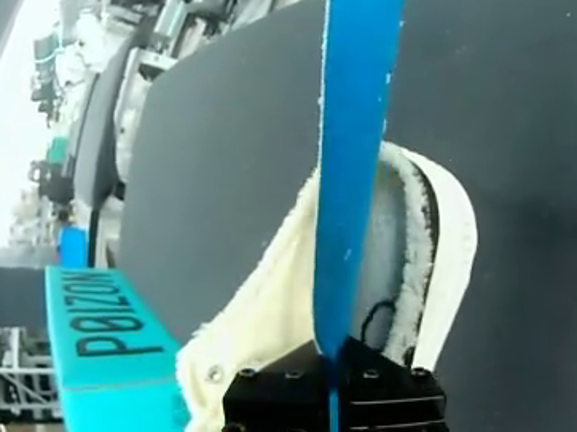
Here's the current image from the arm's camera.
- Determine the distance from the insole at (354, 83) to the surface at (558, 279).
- 12.7 cm
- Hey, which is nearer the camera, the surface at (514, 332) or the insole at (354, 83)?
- The insole at (354, 83)
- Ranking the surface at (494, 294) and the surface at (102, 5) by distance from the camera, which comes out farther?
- The surface at (102, 5)
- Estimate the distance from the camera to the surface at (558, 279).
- 11.0 cm
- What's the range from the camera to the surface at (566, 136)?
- 11.1 cm
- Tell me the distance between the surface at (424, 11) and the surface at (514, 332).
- 19.3 cm
